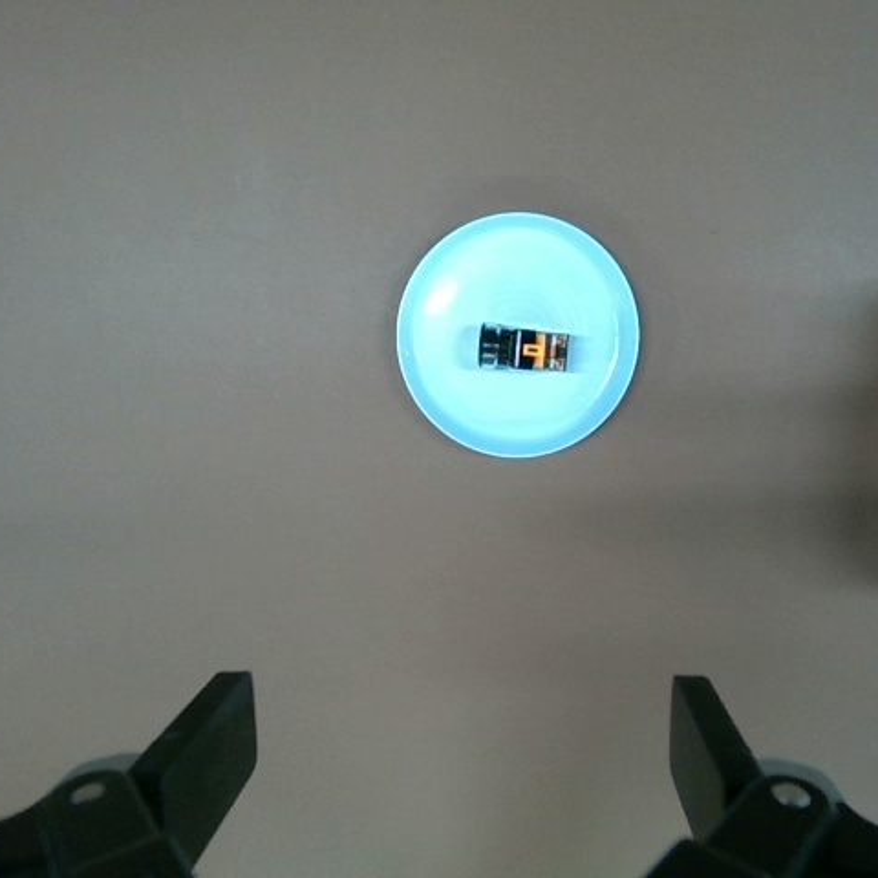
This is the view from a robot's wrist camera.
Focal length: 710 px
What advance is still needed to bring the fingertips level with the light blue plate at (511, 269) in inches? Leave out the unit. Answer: 15.7
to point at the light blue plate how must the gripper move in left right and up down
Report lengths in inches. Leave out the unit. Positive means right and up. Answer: (+0.5, +6.5)
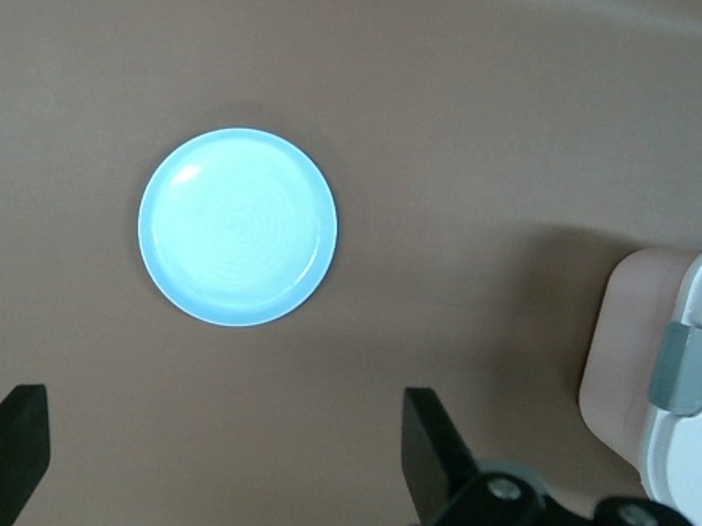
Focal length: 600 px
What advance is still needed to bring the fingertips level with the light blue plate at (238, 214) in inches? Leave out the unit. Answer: 16.4
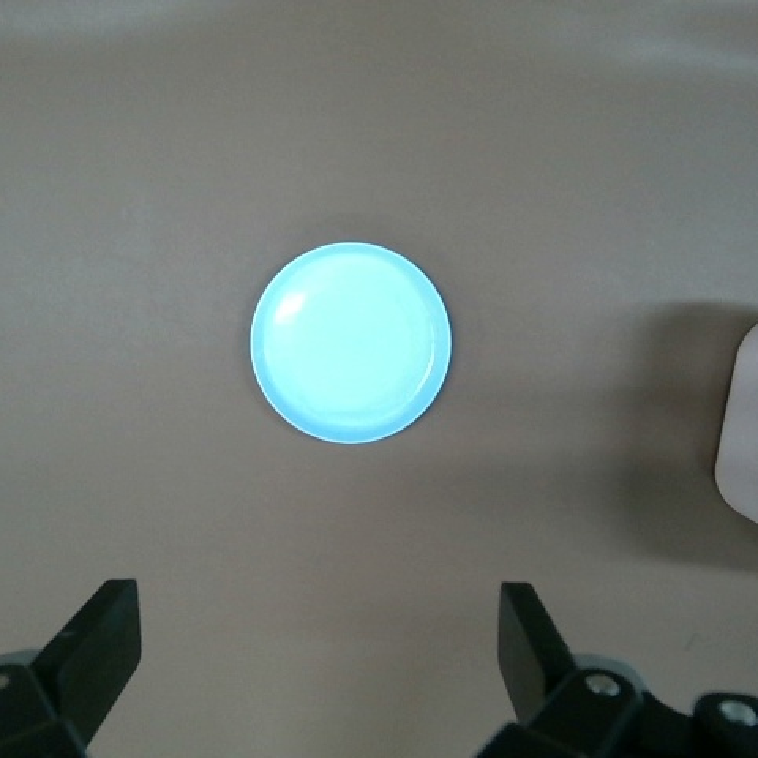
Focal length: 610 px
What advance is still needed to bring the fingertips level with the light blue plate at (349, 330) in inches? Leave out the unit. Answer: 16.7
